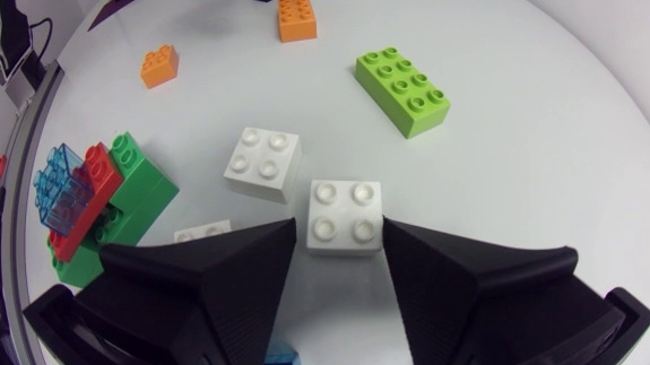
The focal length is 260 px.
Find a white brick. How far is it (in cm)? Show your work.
Pixel: (346, 216)
Edge pixels: (308, 216), (382, 218)
Size in pixels = √((382 − 308)² + (218 − 216)²) = 74 px
True size ≈ 3.2 cm
Distance from the camera = focal length × true size / size in pixels = 260 × 3.2 / 74 = 11.2 cm
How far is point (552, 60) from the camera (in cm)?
22.7
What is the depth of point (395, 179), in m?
0.139
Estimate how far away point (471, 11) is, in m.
0.266
